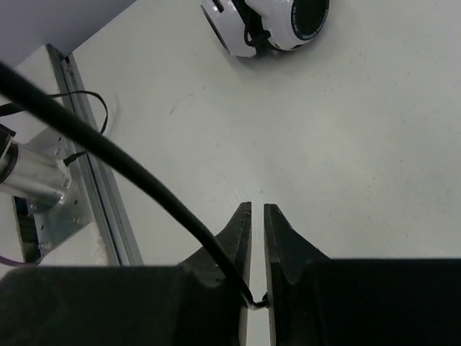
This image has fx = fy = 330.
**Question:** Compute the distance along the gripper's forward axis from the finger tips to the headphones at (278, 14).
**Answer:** I'd say 25.9 centimetres.

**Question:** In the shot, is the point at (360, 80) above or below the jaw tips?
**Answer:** The point at (360, 80) appears above the jaw tips in the shot.

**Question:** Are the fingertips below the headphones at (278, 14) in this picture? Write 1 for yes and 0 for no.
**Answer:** 1.

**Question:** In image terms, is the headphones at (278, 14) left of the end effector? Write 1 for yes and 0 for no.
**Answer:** 0

